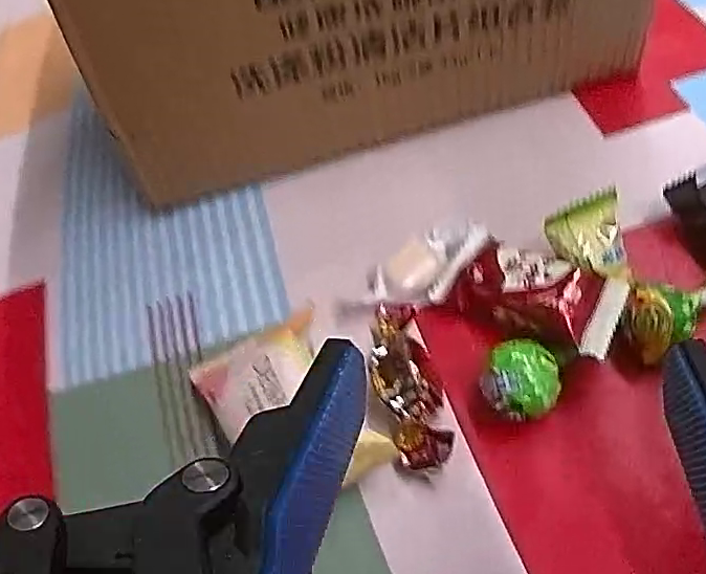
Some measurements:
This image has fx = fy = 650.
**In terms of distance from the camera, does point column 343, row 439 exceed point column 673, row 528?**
no

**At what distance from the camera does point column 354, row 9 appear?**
8.2 inches

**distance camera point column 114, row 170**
11.6 inches

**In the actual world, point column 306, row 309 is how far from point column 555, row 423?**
3.6 inches

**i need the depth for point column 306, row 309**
8.8 inches

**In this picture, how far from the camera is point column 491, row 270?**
8.2 inches

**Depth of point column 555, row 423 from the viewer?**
7.8 inches

